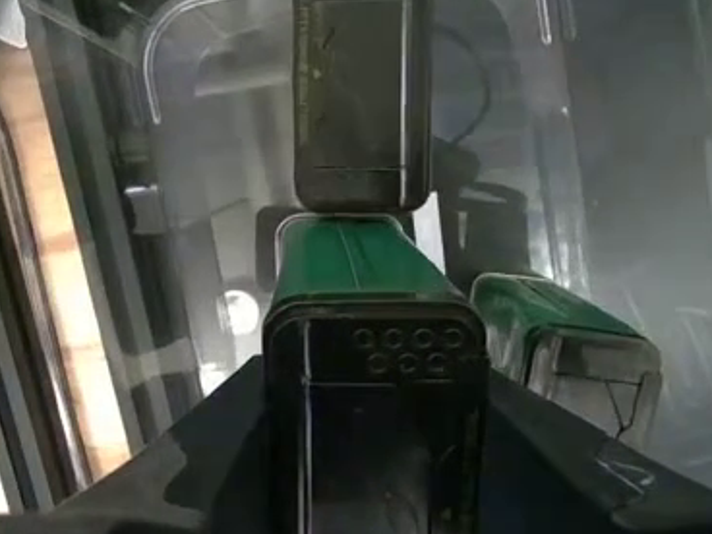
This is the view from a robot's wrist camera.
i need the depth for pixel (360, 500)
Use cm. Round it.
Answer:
About 8 centimetres
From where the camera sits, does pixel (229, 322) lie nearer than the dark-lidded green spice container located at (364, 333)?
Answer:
No
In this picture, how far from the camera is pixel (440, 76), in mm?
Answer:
About 224 millimetres
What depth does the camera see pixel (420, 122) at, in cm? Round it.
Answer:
About 15 centimetres
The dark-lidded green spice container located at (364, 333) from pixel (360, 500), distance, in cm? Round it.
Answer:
About 2 centimetres
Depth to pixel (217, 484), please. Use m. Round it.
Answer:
About 0.06 metres
